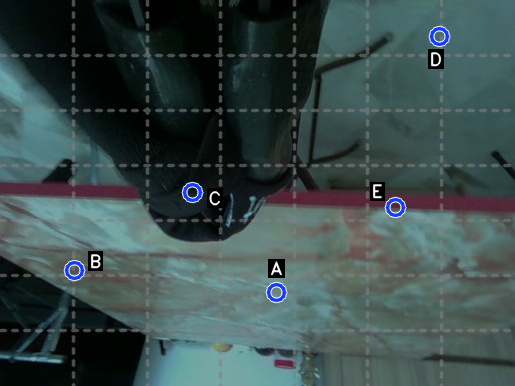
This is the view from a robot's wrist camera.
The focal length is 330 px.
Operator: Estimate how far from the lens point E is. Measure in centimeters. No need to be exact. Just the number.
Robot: 31
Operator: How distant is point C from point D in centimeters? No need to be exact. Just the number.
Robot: 104
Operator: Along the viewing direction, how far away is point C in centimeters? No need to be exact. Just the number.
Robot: 7
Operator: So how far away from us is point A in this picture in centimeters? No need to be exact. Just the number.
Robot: 55
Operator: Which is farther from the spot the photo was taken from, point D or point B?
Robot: point D
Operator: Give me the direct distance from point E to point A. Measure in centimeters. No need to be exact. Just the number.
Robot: 30
